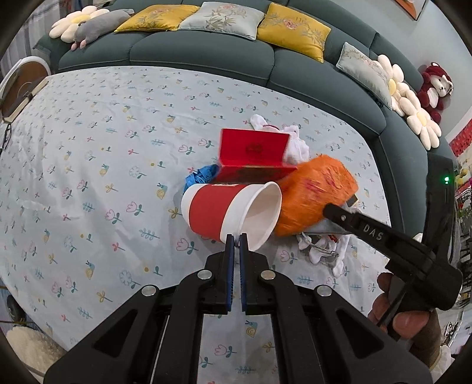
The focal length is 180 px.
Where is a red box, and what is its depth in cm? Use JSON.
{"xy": [251, 156], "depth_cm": 23.7}
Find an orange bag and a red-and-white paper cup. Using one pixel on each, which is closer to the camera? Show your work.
Orange bag: at (321, 180), depth ~ 20.6 cm
Red-and-white paper cup: at (215, 211), depth ~ 14.7 cm
Comparison: 14.7 < 20.6
Closer: red-and-white paper cup
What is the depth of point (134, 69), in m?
0.34
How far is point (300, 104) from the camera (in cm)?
38.2
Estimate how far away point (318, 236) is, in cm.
20.8
